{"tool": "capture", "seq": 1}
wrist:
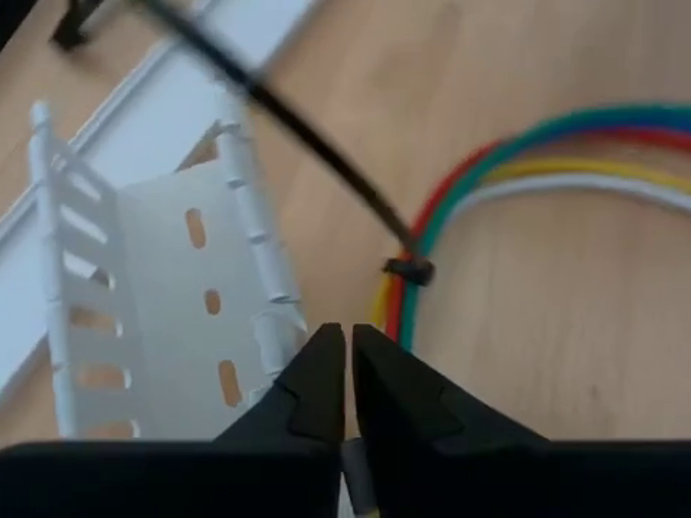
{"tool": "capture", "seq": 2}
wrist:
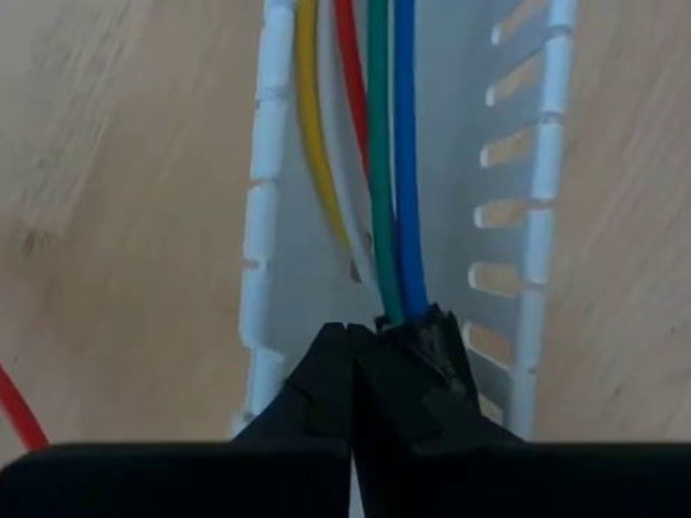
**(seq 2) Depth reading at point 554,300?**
Roughly 132 mm from the viewpoint.

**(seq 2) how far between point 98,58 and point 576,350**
Roughly 150 mm.

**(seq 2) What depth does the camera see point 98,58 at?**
Maybe 116 mm.

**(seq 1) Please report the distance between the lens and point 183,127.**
That's 199 mm.

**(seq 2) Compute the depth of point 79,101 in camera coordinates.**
116 mm from the camera.

